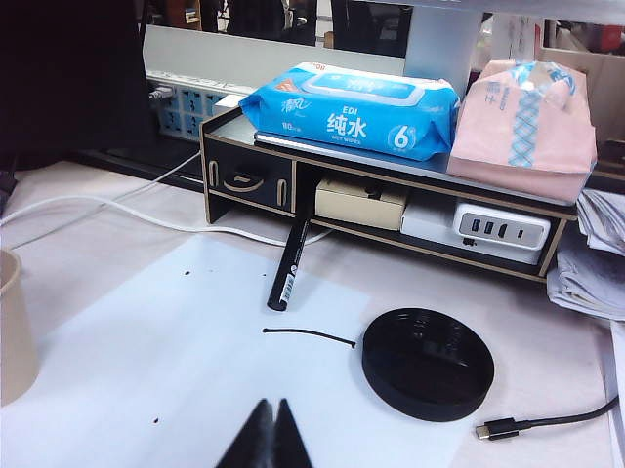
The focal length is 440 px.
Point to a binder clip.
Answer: not in the image
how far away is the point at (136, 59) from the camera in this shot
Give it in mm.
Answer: 510 mm
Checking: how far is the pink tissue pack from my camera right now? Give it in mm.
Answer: 366 mm
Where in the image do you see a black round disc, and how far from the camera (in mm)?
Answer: (427, 363), 352 mm
